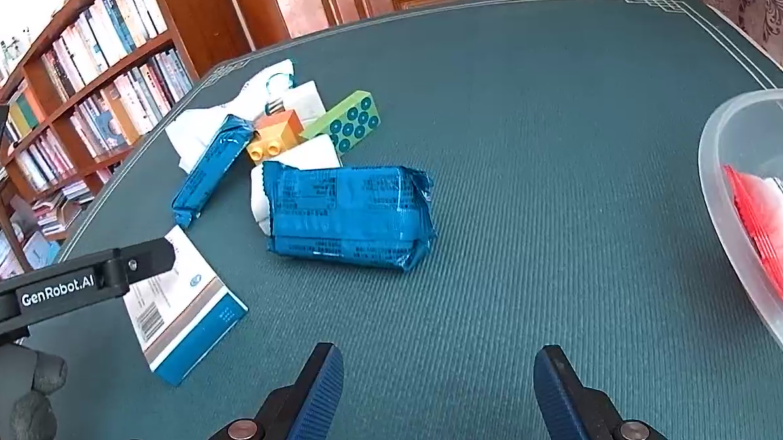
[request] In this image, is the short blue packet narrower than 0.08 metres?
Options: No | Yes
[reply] Yes
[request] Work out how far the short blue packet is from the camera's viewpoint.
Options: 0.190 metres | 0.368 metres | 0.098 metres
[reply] 0.190 metres
